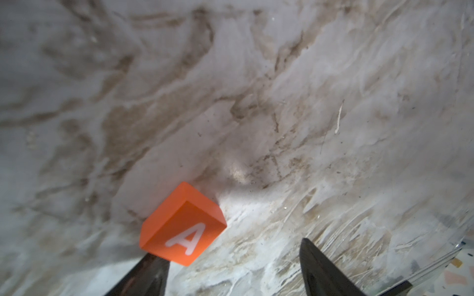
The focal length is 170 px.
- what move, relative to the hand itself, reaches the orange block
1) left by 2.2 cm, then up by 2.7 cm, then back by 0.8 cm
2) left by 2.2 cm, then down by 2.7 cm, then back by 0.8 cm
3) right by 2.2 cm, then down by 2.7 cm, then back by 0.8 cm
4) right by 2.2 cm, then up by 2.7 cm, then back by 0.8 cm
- 1
